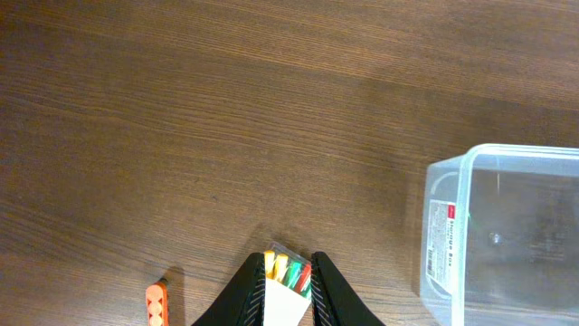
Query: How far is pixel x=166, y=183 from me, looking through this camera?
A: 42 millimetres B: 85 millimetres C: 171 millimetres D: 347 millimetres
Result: D
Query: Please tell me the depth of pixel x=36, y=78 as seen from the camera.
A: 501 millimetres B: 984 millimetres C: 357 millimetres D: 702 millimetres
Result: C
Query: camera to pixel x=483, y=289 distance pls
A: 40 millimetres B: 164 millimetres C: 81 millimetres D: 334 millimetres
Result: D
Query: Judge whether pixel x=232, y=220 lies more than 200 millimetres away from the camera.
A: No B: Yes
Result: B
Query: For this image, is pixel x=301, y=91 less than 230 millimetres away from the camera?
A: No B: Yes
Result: A
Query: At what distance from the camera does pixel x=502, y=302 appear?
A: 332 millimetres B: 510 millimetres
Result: A
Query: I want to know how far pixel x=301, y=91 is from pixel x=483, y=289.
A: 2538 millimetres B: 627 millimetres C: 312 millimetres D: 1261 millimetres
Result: C
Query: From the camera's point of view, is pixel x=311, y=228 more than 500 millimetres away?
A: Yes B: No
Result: B
